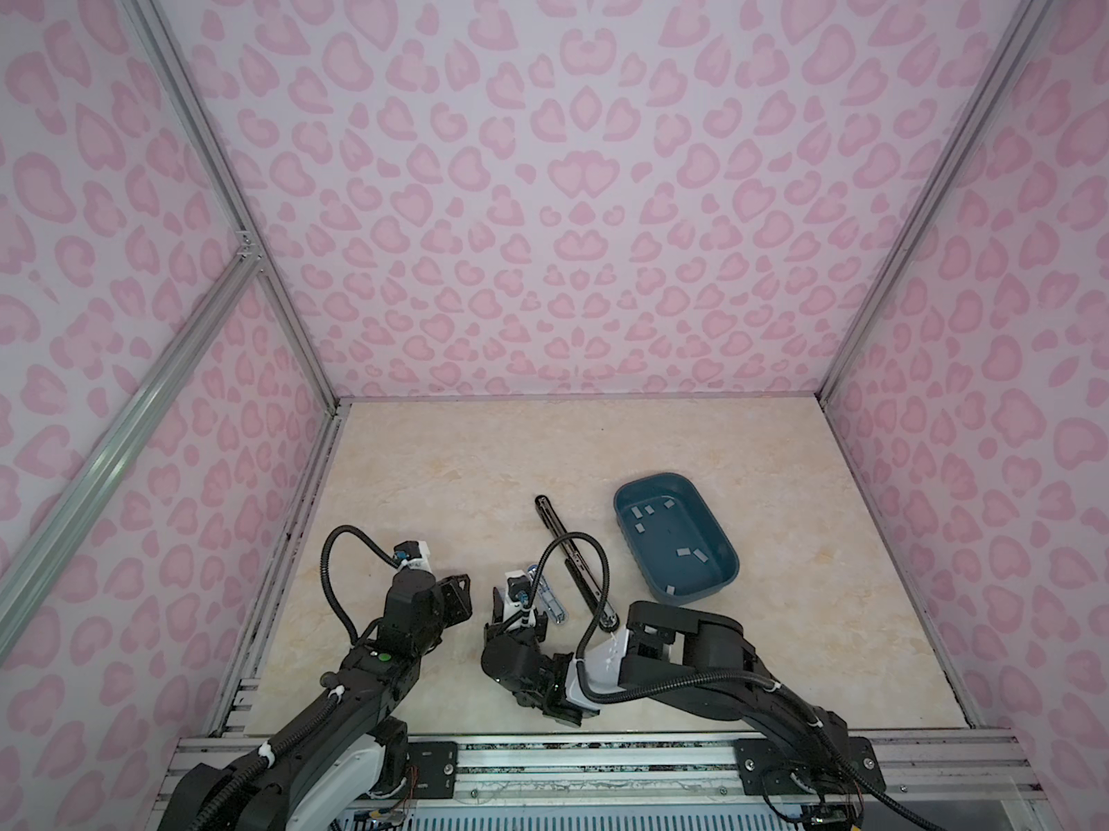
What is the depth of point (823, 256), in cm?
99.4
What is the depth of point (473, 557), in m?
0.981
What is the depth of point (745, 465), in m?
1.110
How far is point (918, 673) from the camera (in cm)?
83.8
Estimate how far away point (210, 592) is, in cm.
86.1
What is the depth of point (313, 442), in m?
1.214
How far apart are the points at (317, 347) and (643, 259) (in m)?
0.730
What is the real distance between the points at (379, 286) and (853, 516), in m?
1.050
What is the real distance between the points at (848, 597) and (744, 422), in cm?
43.3
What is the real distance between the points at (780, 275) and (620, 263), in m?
0.320
